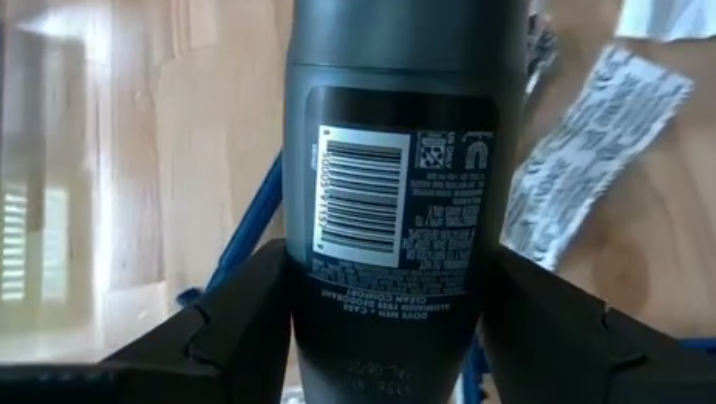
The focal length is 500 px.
What's the as-the-crow-flies distance from the dark deodorant stick @ (401, 166) to the surface at (450, 219), in millimeters? Digits only.
12
Does the dark deodorant stick @ (401, 166) lie farther from the camera than the surface at (167, 154)?
No.
Estimate how far the surface at (158, 160) lies from the surface at (223, 160) in the physical scene. (in millimeters) Digits only.
43
How much distance separates the camera from the surface at (540, 228), in millimeters? Digits only.
177
The surface at (167, 154) to the surface at (559, 267), how far, in millimeters? Digits only.
194
Distance to the surface at (559, 267) exceeds distance to the surface at (450, 219) by how much, in millimeters? Digits only.
93
